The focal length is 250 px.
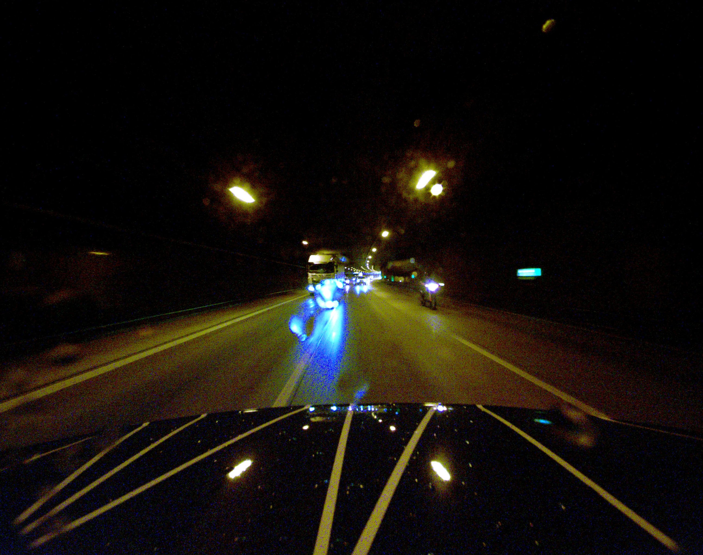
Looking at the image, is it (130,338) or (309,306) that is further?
(309,306)

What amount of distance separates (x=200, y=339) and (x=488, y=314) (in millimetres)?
10198

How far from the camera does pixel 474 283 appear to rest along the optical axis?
15.5 metres

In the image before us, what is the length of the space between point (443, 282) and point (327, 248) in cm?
1254

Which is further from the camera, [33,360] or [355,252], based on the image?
[355,252]

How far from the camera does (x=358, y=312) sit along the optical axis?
11.6 m

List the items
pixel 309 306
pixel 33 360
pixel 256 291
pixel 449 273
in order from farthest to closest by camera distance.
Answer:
pixel 256 291 → pixel 449 273 → pixel 309 306 → pixel 33 360

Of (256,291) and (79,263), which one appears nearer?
(79,263)

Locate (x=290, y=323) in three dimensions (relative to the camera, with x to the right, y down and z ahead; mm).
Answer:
(-2371, 1640, 9383)

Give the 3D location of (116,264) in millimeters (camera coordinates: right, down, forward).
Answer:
(-8494, -569, 8863)

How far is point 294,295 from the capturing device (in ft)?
83.1

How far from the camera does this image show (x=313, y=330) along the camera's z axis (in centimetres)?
797

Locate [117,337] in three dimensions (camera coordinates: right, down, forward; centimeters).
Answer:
(-731, 178, 766)

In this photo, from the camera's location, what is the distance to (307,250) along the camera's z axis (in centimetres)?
2789

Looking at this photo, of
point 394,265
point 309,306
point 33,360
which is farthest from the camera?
point 394,265

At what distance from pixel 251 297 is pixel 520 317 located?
60.2ft

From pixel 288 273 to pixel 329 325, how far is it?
2503 centimetres

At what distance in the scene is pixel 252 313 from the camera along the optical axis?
489 inches

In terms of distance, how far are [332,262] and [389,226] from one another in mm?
6960

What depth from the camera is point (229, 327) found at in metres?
8.92

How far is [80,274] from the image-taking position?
7691 mm

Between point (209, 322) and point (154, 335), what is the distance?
7.32 feet

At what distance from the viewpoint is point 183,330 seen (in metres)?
8.72
